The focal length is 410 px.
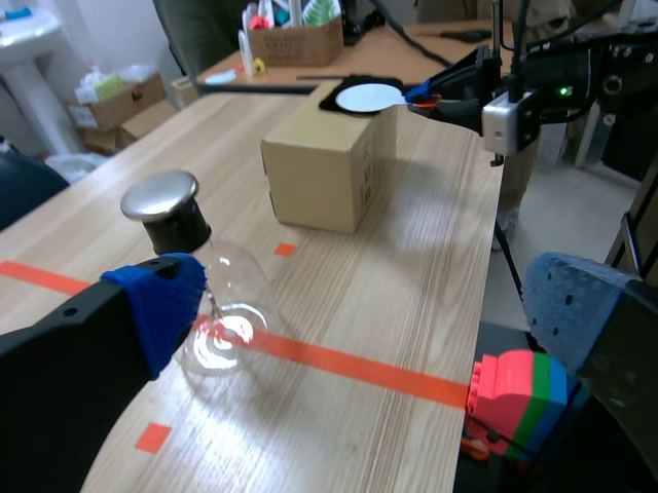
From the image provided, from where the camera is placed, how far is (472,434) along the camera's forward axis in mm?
287

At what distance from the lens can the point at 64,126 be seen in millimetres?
2041

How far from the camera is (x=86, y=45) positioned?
2009 millimetres

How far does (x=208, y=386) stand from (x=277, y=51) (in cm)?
79.9

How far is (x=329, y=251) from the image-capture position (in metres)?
0.431

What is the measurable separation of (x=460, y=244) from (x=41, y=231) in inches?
20.24

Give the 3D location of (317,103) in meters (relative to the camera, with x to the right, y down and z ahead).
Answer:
(-0.017, -0.175, 0.466)

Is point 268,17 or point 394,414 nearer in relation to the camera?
point 394,414

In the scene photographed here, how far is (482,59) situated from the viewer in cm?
36.5

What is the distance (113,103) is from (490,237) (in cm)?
209.6

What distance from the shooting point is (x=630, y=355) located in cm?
7.5

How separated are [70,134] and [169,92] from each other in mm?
560

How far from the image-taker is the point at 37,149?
211.6 centimetres

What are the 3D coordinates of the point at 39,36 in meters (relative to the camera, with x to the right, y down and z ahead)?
(-1.319, -0.987, 1.803)

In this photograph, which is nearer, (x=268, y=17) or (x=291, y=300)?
(x=291, y=300)

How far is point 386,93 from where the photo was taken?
17.20 inches

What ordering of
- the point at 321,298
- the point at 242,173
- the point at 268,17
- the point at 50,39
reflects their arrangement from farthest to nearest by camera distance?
the point at 50,39 → the point at 268,17 → the point at 242,173 → the point at 321,298

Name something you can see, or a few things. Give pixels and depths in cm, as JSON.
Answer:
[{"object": "coloured toy brick", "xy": [514, 385], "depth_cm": 25.4}]
